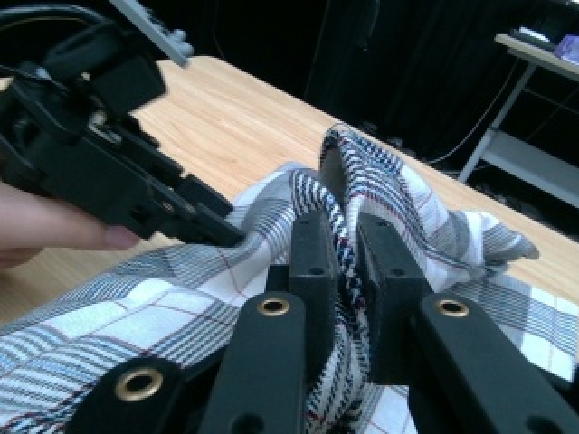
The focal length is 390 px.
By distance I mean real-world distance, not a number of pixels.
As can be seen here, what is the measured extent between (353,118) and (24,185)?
2.04 meters

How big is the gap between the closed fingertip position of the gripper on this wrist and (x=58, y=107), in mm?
135

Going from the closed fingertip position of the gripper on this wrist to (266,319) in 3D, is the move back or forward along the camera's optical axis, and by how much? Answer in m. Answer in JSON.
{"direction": "back", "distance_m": 0.046}

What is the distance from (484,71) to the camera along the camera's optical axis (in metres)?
1.75

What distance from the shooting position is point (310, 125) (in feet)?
1.80

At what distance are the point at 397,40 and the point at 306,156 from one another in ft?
5.69

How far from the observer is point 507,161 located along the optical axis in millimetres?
1695

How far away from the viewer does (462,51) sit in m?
1.78

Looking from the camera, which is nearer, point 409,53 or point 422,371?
point 422,371

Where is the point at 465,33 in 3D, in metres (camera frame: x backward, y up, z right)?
(-1.745, 0.835, 0.802)

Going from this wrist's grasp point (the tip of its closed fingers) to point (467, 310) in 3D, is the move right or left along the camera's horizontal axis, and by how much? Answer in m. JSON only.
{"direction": "right", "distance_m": 0.018}

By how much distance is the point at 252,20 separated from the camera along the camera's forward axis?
4.846ft

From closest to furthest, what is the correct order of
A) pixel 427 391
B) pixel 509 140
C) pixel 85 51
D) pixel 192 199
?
pixel 427 391, pixel 85 51, pixel 192 199, pixel 509 140

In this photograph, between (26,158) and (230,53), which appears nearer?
(26,158)

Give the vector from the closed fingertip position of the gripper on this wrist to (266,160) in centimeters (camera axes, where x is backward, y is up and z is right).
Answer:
(-32.8, 7.0, -3.8)

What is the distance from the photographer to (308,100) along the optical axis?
1571mm

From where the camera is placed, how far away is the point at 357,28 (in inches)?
56.54

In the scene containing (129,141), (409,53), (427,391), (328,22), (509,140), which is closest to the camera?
(427,391)

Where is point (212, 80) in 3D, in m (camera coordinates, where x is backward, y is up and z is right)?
(-0.585, 0.202, -0.113)

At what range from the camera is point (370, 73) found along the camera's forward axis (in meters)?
2.07

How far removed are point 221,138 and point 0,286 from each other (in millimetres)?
268

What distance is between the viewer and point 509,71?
168.3cm

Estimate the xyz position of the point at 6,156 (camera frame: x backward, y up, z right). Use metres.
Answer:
(-0.164, 0.025, -0.115)

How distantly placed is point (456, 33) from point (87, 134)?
6.511 ft

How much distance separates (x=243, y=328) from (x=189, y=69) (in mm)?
600

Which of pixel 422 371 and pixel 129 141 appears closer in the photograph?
pixel 422 371

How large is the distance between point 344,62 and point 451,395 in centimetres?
159.7
